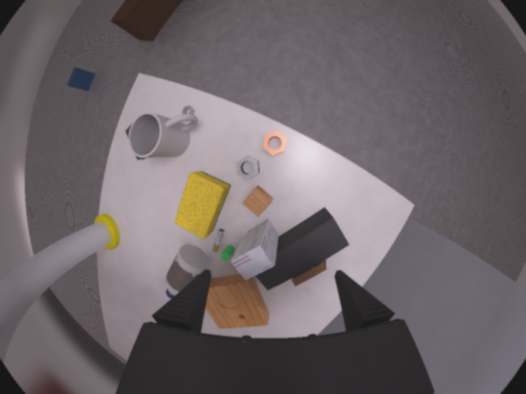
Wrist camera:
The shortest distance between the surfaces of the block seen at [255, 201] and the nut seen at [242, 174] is 1.5 cm.
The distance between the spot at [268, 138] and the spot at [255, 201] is 9.4 cm.
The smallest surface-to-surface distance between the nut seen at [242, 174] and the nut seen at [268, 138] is 2.0 cm.
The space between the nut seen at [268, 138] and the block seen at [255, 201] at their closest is 5.2 cm.
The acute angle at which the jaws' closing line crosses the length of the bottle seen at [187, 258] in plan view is 56 degrees.
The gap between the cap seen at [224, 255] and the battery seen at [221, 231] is 1.2 cm.
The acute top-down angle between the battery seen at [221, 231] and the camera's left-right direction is 68 degrees.
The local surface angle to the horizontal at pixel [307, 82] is 0 degrees.
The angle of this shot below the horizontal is 78 degrees.
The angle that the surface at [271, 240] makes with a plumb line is 0 degrees.
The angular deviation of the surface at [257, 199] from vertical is 90 degrees.
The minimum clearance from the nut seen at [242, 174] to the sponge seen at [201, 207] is 2.4 cm.
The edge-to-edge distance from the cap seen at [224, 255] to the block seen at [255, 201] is 8.1 cm.
